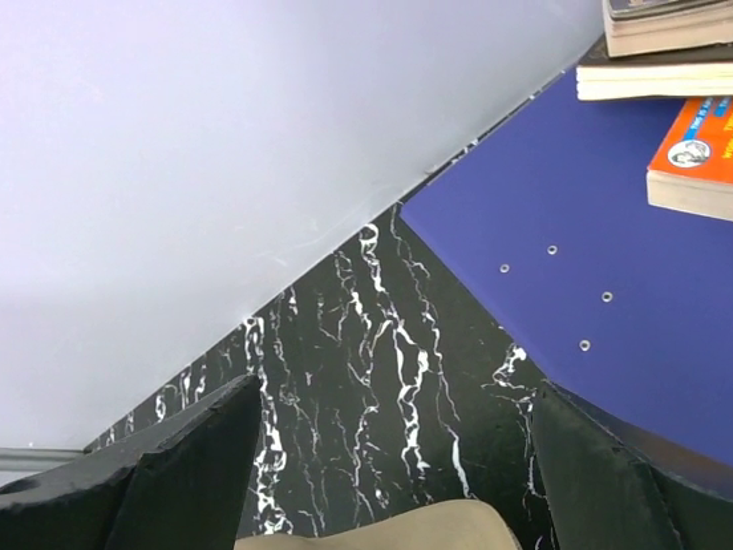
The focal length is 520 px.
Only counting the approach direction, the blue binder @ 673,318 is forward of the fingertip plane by 0.116 m.
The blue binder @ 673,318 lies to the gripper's right.
